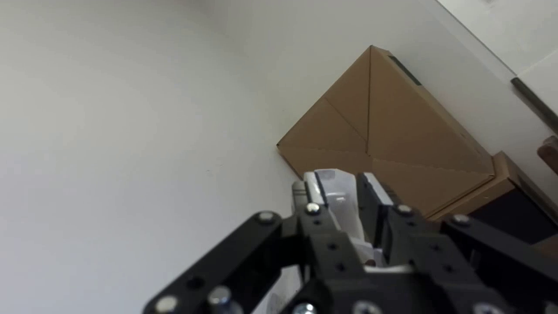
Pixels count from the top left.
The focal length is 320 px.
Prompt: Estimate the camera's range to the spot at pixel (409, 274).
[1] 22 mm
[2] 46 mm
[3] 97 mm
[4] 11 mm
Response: [3]

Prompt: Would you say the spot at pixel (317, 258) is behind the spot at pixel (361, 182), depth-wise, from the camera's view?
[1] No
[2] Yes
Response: [1]

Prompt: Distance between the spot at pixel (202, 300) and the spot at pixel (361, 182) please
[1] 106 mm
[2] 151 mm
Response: [1]

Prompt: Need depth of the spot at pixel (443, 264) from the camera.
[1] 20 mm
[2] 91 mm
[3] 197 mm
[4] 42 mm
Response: [2]

